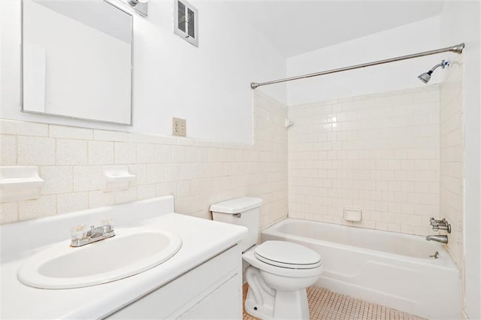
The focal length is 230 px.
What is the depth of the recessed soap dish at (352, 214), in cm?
241.0
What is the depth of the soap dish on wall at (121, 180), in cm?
103.9
